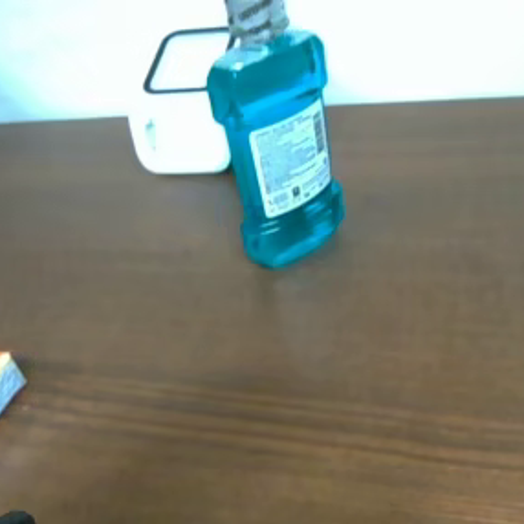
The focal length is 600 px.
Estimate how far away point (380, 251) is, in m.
0.405
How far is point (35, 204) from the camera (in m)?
0.526
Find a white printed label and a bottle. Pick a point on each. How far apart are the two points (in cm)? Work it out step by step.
White printed label: at (288, 145), depth ≈ 36.1 cm
Bottle: at (268, 76), depth ≈ 33.1 cm
Difference across the image ≈ 3.1 cm
Depth difference = 36.1 - 33.1 = 3.0 cm
Straight-line distance = √(difference across the image² + depth difference²) = √(3.1² + 3.0²) = 4.3 cm
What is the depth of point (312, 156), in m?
0.377
